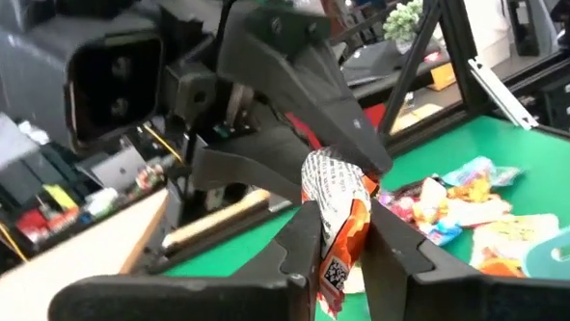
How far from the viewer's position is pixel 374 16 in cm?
337.6

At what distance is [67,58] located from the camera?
0.105 meters

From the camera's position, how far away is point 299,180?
0.142 m

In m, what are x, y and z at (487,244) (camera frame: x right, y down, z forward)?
(0.215, 0.089, 0.321)

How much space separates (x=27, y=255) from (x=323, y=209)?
2.368 metres

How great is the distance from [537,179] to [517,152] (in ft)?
0.238

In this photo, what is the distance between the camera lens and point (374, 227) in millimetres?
80

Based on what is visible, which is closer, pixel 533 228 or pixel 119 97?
pixel 119 97

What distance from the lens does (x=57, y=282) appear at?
83.7cm

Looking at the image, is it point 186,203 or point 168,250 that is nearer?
point 186,203

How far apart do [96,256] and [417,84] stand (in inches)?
39.03

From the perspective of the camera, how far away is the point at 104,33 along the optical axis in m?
0.112

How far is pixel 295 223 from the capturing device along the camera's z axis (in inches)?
3.31

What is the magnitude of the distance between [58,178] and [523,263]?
3.728m

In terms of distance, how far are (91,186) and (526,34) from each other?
405.8 centimetres

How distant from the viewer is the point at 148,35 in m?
0.127

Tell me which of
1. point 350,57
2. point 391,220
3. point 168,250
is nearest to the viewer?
point 391,220

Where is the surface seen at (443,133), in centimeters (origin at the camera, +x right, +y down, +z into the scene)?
(30.0, -5.1, 57.8)

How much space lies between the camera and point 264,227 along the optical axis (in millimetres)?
600

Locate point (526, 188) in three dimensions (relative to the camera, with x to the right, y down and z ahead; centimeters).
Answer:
(29.9, 3.5, 37.3)

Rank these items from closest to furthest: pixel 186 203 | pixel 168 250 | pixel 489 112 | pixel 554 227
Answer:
1. pixel 186 203
2. pixel 554 227
3. pixel 489 112
4. pixel 168 250

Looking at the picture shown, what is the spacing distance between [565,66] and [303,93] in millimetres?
667
